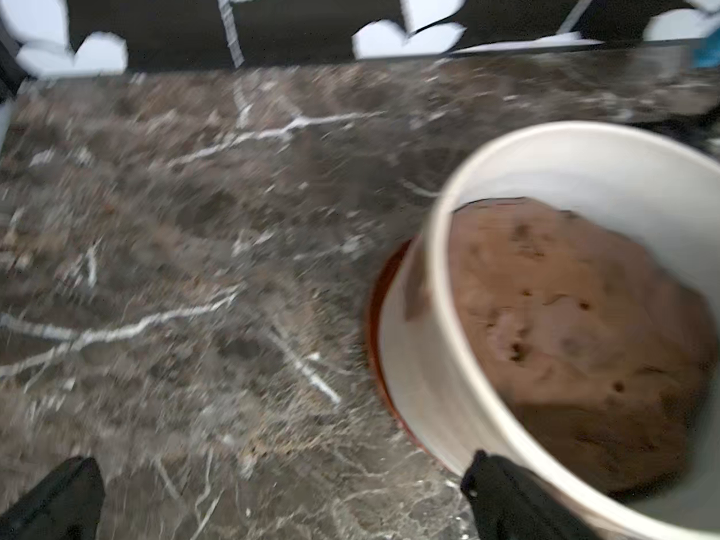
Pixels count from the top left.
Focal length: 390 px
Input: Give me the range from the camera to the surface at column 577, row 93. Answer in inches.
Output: 20.6 inches
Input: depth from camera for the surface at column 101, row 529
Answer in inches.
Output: 10.8 inches
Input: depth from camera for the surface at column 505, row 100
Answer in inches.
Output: 19.8 inches
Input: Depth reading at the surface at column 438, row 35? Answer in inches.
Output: 21.1 inches
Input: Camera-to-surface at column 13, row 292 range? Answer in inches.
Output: 12.8 inches
